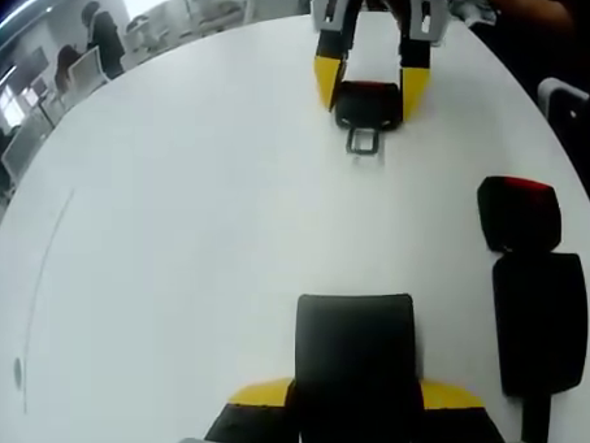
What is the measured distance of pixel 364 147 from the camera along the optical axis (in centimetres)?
19.4

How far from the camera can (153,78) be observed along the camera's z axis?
0.396m

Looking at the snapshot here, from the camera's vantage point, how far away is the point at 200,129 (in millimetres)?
250

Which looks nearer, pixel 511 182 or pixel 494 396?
pixel 494 396

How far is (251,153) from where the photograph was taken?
0.211 m

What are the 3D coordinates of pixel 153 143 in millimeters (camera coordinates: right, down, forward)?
(-154, -84, 260)

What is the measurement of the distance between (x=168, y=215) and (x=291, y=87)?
0.170 m

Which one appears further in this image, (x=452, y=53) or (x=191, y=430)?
(x=452, y=53)

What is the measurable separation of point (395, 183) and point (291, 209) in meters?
0.069

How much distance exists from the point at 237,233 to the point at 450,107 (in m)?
0.211

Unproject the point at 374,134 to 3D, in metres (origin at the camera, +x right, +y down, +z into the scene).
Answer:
(0.058, -0.067, 0.197)

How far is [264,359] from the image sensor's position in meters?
0.129

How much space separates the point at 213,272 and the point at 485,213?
16.6 centimetres

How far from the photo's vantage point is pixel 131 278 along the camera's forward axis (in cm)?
17.4

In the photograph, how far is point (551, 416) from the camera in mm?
70

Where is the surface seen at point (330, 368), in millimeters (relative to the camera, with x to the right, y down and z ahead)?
(12, 55, 92)

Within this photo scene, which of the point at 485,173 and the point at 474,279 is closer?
the point at 474,279

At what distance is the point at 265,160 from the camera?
20.4 centimetres

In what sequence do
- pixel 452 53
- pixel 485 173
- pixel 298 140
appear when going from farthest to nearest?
pixel 452 53, pixel 298 140, pixel 485 173

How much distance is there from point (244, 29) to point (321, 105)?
0.372 m

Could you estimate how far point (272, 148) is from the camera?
8.25 inches

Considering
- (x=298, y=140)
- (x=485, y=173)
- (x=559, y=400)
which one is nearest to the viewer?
(x=559, y=400)

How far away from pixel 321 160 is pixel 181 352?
15.6 cm
